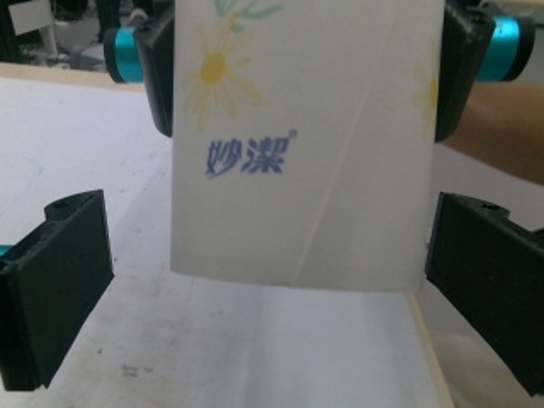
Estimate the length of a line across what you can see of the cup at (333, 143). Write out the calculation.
Physical size ≈ 5.9 cm
Edges: (174, 140), (432, 146)
Apparent size = √((432 − 174)² + (146 − 140)²) = 258 px
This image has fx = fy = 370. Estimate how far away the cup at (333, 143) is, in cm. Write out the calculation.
Distance = focal length × physical size / apparent size = 370 × 5.9 / 258 = 8.5 cm
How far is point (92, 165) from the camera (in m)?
0.347
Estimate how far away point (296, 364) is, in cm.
20.2
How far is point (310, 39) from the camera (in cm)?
7.5
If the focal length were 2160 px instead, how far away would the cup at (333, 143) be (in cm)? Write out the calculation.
Distance = focal length × physical size / apparent size = 2160 × 5.9 / 258 = 49.4 cm
